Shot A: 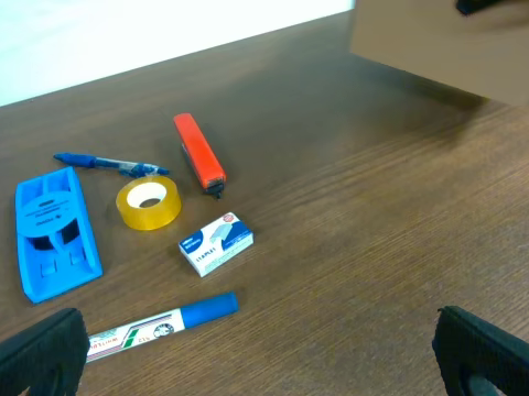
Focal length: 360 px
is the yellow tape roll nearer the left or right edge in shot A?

Left.

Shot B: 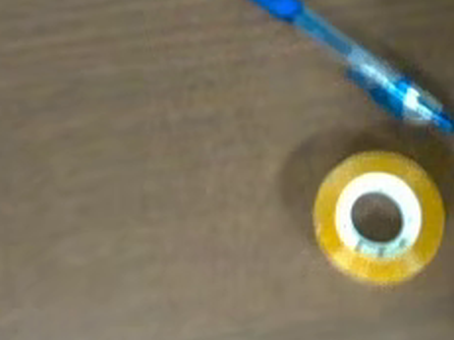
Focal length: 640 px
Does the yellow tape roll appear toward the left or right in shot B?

Right.

